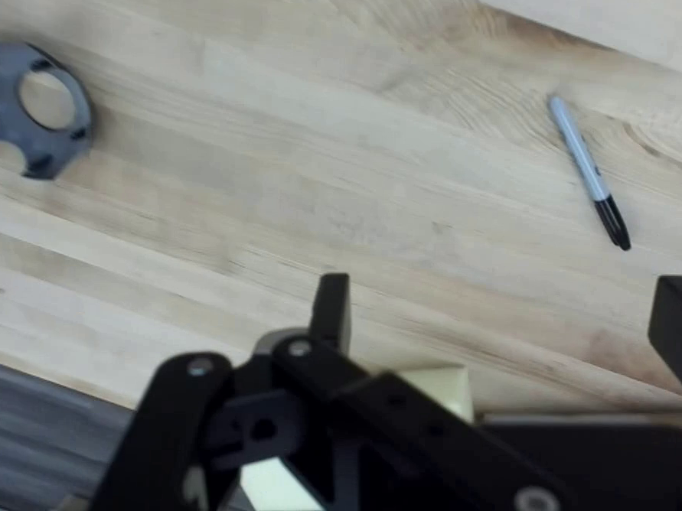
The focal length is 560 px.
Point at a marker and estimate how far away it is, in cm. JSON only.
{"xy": [596, 187], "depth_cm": 41.0}
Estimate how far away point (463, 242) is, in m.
0.462
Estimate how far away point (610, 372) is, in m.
0.504
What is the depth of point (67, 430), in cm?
216.4
